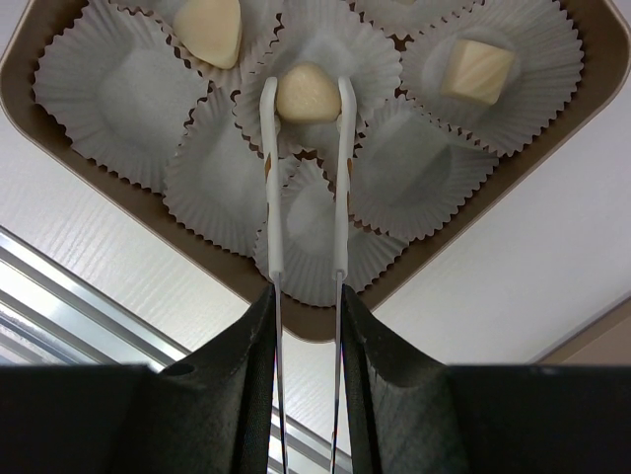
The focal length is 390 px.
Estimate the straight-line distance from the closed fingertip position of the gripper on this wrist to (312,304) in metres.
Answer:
0.071

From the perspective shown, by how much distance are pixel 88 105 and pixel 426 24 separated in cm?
16.4

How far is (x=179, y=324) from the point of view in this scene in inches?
10.17

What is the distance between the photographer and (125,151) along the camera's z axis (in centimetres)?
19.6

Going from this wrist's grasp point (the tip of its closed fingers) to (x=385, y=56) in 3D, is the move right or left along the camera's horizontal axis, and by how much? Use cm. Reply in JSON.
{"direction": "right", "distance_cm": 3.3}

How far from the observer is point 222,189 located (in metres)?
0.201

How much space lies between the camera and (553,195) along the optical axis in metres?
0.218

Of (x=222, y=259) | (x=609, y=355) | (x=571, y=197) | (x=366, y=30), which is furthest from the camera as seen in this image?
(x=609, y=355)

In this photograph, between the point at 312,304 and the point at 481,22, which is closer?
the point at 481,22

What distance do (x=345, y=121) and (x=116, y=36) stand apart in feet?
0.377

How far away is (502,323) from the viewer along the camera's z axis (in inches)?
9.91

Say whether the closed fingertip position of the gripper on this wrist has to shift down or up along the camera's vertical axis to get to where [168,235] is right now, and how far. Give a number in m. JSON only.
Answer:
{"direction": "up", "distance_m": 0.022}

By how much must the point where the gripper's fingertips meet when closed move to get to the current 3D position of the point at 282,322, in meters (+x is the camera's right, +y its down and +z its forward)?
(-0.014, 0.021, 0.044)

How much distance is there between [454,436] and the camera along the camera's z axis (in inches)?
1.48

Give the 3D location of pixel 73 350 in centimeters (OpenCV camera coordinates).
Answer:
(-16.8, 7.8, 26.7)

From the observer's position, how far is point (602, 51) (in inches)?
5.96

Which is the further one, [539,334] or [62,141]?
[539,334]

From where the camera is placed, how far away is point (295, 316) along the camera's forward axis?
0.666 feet

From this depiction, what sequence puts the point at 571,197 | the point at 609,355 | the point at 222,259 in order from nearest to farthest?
the point at 222,259 < the point at 571,197 < the point at 609,355

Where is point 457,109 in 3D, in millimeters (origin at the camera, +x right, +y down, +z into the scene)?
(70, -62, 185)

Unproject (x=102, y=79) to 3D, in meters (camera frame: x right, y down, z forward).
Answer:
(-0.106, -0.080, 0.191)

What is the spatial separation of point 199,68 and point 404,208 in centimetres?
11.8

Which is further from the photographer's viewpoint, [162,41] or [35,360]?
[35,360]

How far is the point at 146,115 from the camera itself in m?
0.202

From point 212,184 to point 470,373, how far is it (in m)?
0.181

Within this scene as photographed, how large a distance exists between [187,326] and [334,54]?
7.51 inches

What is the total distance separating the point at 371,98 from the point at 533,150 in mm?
75
